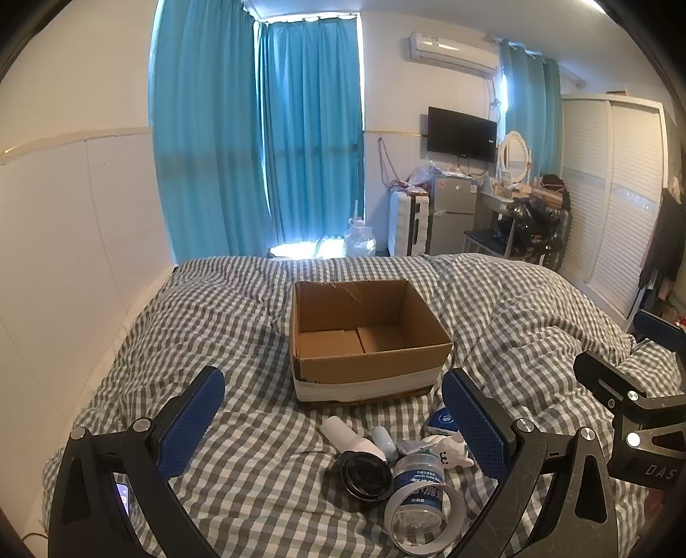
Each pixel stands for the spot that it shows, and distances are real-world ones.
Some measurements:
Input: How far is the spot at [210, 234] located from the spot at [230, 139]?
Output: 0.71 metres.
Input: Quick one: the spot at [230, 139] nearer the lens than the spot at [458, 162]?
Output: Yes.
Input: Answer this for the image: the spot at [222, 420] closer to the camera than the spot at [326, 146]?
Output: Yes.
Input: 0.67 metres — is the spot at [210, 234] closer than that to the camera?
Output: No.
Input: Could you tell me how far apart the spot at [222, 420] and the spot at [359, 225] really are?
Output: 1.80 metres.
